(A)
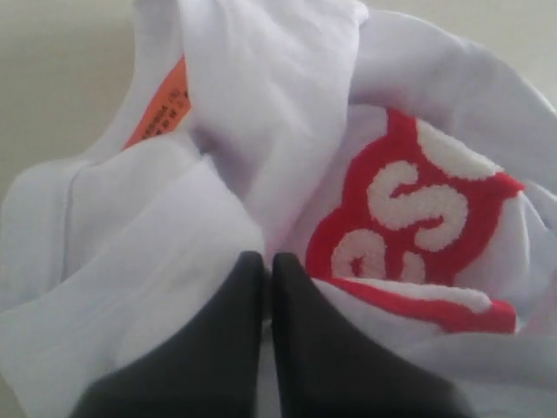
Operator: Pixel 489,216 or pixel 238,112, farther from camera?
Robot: pixel 489,216
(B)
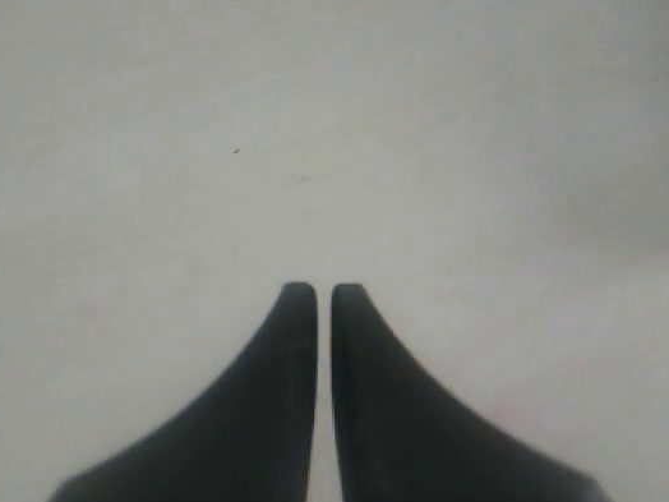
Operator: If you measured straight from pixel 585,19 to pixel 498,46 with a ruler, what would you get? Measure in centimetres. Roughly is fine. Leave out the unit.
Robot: 4
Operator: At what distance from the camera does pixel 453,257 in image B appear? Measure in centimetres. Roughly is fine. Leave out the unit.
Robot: 24
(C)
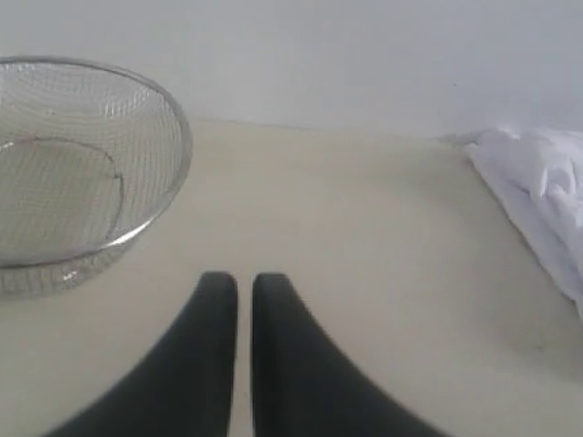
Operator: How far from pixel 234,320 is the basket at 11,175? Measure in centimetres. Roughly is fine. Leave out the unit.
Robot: 50
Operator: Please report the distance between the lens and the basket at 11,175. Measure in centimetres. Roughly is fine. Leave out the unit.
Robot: 54
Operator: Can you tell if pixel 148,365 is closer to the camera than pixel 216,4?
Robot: Yep
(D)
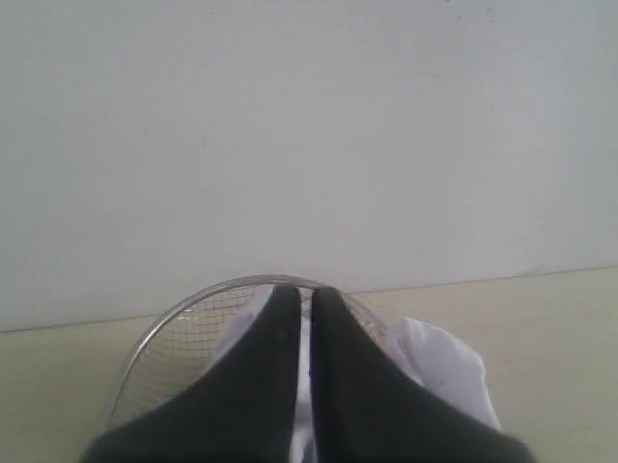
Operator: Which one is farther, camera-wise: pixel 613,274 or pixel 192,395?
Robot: pixel 613,274
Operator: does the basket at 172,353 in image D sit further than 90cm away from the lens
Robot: Nope
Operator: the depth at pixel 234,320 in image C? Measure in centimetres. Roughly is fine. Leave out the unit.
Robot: 9
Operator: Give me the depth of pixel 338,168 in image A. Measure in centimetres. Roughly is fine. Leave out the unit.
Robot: 19
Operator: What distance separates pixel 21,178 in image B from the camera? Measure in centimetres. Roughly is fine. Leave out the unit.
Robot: 22
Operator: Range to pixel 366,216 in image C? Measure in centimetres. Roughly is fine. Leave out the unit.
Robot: 59
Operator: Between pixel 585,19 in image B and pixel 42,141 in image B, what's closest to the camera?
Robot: pixel 42,141 in image B
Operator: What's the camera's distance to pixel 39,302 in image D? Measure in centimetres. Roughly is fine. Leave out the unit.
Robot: 42
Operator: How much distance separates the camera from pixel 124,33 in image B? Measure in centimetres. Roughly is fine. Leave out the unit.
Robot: 23
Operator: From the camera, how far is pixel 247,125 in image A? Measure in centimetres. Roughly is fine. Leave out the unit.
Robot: 15
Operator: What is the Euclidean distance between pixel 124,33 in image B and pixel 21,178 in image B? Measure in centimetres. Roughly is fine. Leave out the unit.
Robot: 6
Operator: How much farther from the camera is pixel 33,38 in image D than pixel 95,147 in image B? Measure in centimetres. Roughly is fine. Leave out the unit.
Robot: 5
